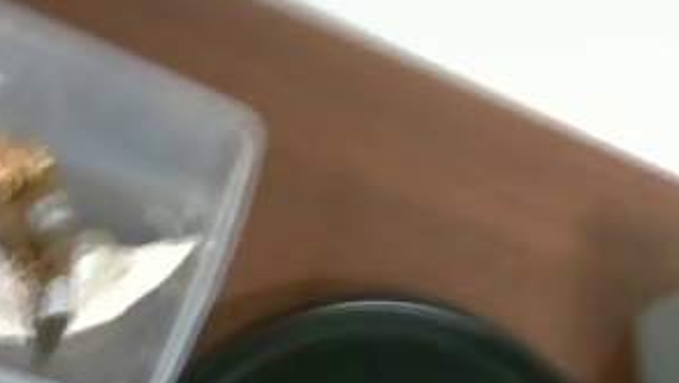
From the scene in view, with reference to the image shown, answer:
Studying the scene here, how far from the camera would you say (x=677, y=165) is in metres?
0.698

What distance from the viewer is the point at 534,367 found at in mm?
510

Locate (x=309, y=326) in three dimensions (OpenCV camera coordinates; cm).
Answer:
(-1.8, 8.7, 48.5)

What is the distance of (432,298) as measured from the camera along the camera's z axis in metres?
0.540

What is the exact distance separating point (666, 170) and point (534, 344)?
0.275m

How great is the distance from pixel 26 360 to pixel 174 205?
0.427 ft

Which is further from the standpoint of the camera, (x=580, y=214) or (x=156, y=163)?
(x=580, y=214)

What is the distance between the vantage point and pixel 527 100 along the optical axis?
681 mm

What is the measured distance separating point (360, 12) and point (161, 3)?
0.158 metres

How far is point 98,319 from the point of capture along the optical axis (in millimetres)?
429

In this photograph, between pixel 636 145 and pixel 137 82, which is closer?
pixel 137 82

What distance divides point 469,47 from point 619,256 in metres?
0.223

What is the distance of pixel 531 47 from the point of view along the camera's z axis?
2.086 ft

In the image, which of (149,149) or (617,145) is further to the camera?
(617,145)

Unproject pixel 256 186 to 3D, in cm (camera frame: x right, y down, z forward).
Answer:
(-5.6, -0.2, 54.3)

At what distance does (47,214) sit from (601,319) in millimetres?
408

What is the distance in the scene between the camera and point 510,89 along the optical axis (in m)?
0.676

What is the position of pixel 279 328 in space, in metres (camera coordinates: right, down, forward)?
(-0.036, 0.086, 0.476)

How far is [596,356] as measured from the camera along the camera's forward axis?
22.07 inches

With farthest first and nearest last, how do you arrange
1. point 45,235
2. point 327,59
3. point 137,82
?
point 327,59 → point 137,82 → point 45,235

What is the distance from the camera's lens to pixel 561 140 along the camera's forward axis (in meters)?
0.682

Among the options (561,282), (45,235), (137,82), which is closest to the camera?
(45,235)

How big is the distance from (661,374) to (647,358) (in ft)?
0.081
